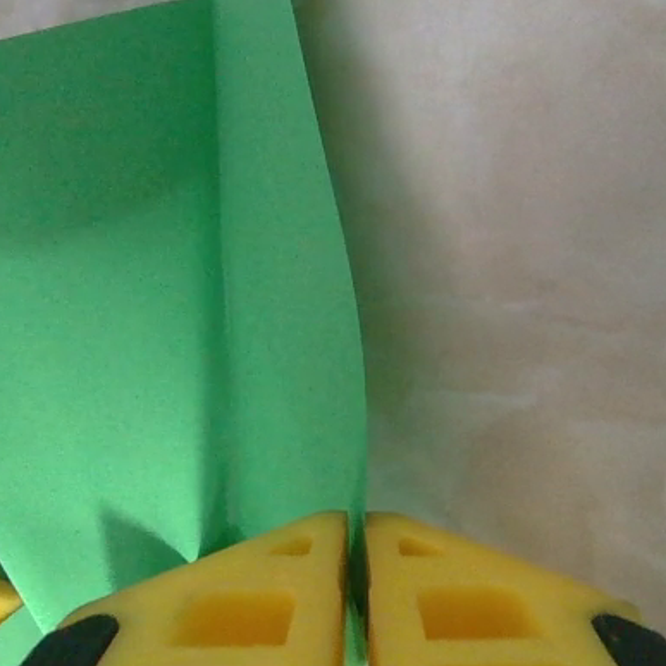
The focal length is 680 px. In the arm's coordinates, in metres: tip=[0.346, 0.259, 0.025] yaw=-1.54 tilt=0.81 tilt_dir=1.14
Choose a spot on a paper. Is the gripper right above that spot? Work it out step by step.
Paper: pixel (286, 351)
Where the gripper would land: (418, 512)
Offset right in the picture ≈ -0.018 m
Offset up in the picture ≈ 0.024 m
Picture right, in the arm's axes = (cos(yaw), sin(yaw)) = (cos(-1.54), sin(-1.54)) = (0.031, -1.000)
Picture up, in the arm's axes = (-sin(yaw), cos(yaw)) = (1.000, 0.031)
Move = offset right × picture right + offset up × picture up = -0.018 × (0.031, -1.000) + 0.024 × (1.000, 0.031) = (0.023, 0.019) m
New position = tip + move = (0.346, 0.259) + (0.023, 0.019) = (0.369, 0.278) m
Distance to move = √(0.023² + 0.019²) = 0.030 m
Lined up (within 0.02 m)? 0.030 ≥ 0.02, so no
